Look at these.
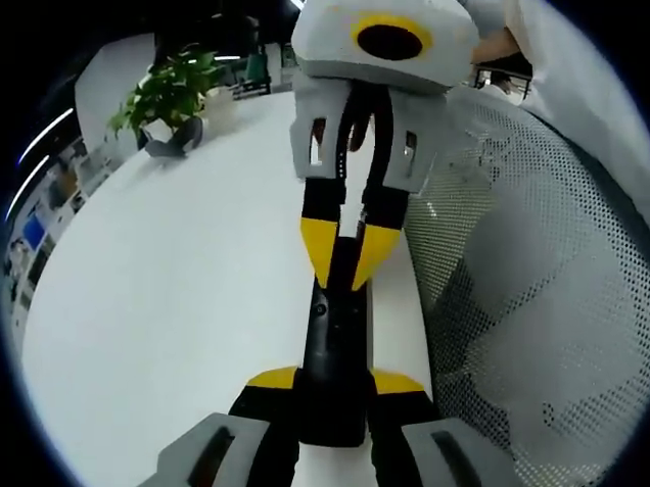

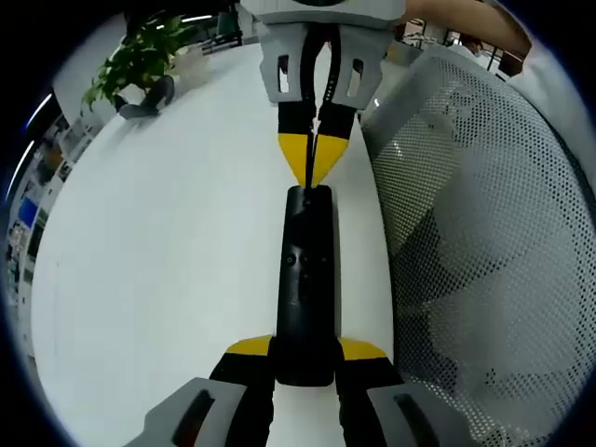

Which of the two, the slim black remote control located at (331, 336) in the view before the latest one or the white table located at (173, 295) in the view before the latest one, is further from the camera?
Between the slim black remote control located at (331, 336) in the view before the latest one and the white table located at (173, 295) in the view before the latest one, the greater distance from the camera belongs to the white table.
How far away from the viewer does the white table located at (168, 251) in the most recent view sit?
The z-distance from the camera to the white table located at (168, 251) in the most recent view is 158mm.
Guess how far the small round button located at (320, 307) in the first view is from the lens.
Looking through the camera, the small round button located at (320, 307) in the first view is about 144mm away.
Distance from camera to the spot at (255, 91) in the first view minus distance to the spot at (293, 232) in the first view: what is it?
The spot at (255, 91) in the first view sits deeper in the scene than the spot at (293, 232) in the first view, by 1698mm.
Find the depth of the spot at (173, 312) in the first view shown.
The camera sees the spot at (173, 312) in the first view shown at a depth of 155mm.
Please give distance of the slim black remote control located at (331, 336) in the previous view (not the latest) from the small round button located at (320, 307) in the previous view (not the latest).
The estimated distance from the small round button located at (320, 307) in the previous view (not the latest) to the slim black remote control located at (331, 336) in the previous view (not the latest) is 26mm.
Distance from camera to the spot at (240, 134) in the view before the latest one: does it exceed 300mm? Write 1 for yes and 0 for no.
1
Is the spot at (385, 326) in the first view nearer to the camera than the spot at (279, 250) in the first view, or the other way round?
Of the two, the spot at (279, 250) in the first view and the spot at (385, 326) in the first view, the one nearest the camera is the spot at (385, 326) in the first view.
